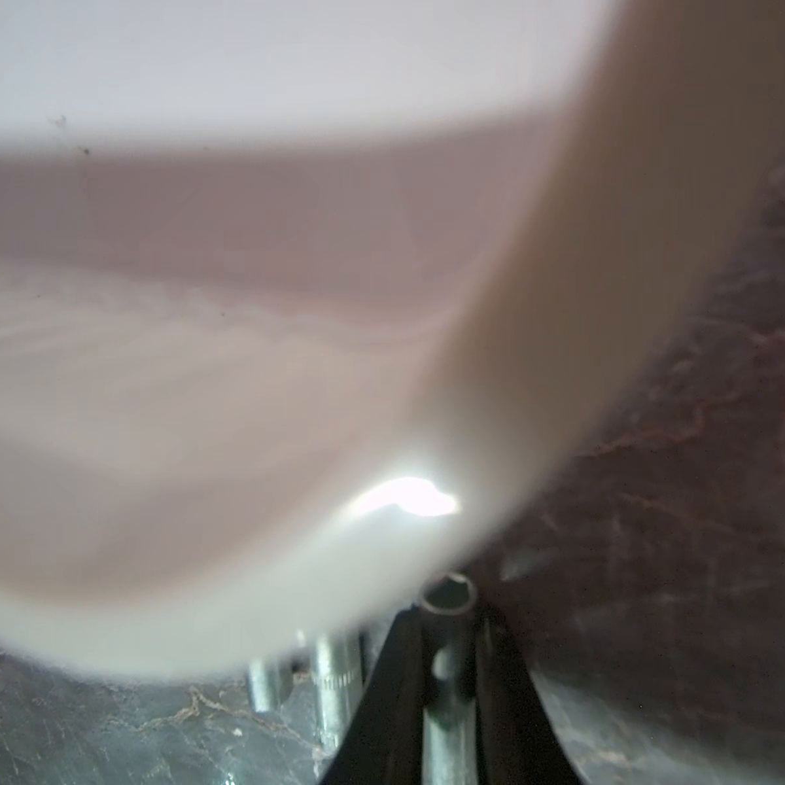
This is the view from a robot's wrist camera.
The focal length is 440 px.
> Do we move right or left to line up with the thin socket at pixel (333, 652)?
left
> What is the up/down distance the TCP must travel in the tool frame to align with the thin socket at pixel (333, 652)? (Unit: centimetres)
down by 0.9 centimeters
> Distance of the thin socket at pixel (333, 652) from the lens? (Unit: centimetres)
roughly 10.2 centimeters
